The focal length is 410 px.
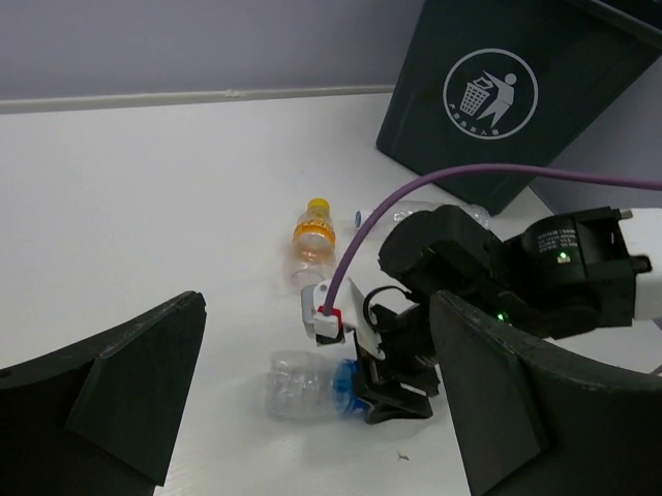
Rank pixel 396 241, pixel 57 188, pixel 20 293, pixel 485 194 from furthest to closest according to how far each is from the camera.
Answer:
pixel 485 194, pixel 57 188, pixel 20 293, pixel 396 241

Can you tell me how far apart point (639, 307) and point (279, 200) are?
1.493 feet

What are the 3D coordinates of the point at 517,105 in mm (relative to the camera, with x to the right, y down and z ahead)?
(253, -204, 554)

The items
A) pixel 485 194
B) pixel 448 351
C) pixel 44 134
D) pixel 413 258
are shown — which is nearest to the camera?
pixel 448 351

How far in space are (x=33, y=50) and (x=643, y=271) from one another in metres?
0.75

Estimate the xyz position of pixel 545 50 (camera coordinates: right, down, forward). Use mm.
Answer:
(260, -251, 493)

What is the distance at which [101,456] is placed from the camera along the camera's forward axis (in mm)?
84

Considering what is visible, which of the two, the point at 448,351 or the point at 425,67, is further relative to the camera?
the point at 425,67

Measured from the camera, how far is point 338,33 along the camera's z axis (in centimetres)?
75.5

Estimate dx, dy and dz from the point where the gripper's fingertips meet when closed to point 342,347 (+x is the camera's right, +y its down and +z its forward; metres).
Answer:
(0.017, 0.097, 0.339)

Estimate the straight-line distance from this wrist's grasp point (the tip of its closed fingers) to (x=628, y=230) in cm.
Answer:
23.0

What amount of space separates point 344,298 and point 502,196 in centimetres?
44.6

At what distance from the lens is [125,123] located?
61.4 cm

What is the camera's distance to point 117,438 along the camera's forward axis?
9.0cm

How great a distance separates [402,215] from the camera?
57.5cm

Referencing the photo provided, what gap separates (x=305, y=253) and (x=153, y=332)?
0.42 metres

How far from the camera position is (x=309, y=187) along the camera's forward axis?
0.64m

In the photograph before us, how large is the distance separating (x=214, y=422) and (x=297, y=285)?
0.19m

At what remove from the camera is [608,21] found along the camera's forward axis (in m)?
0.44

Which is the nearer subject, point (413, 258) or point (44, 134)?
point (413, 258)

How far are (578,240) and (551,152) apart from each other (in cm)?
36.5

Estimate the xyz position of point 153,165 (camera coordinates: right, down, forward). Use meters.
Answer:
(-0.259, -0.127, 0.578)

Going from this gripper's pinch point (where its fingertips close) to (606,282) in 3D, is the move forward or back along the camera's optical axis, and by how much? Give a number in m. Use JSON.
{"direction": "forward", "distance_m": 0.104}

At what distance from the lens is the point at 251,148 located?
0.65 m

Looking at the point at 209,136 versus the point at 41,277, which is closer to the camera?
the point at 41,277

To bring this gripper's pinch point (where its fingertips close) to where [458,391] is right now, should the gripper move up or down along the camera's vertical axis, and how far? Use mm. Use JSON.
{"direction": "down", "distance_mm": 24}

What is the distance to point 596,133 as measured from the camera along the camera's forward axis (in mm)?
724
